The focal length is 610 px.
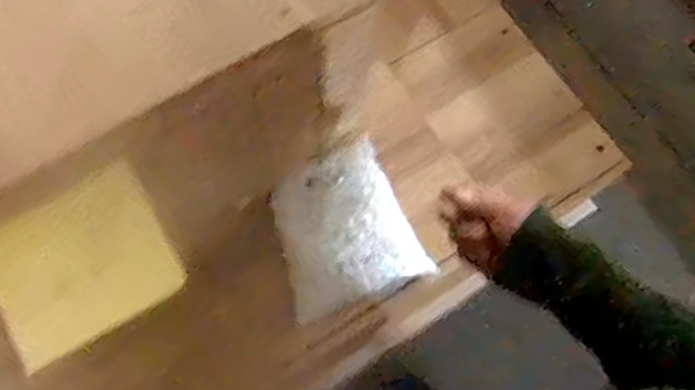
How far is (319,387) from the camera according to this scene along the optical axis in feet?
2.200

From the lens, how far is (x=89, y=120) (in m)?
0.461

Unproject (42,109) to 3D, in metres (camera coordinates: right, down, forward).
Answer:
(-0.230, -0.065, 0.456)

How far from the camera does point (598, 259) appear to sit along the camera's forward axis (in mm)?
477

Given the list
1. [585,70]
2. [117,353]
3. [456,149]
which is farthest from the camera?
[585,70]

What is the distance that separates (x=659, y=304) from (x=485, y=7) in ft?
2.785

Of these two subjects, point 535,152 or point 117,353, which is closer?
point 117,353

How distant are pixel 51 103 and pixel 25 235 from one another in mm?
102

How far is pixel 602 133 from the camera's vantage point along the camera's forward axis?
3.537 feet

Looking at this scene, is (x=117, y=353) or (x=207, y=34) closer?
(x=207, y=34)

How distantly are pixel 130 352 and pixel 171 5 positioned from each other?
0.376 m

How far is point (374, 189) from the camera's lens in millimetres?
671

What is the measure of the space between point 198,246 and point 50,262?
24.9 cm

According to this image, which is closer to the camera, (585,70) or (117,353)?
(117,353)

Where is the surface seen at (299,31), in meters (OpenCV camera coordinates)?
(-0.038, -0.127, 0.473)

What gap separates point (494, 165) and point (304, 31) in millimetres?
580

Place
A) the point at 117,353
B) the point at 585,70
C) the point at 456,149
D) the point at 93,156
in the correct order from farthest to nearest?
the point at 585,70, the point at 456,149, the point at 117,353, the point at 93,156

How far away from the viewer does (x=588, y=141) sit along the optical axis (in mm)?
1056

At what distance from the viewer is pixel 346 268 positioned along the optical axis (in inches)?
25.72

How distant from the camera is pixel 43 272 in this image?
433mm

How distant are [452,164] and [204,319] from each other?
35.2 cm

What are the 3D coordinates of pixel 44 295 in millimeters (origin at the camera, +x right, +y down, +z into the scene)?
(-216, 71, 430)

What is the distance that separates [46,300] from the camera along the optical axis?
43.0cm
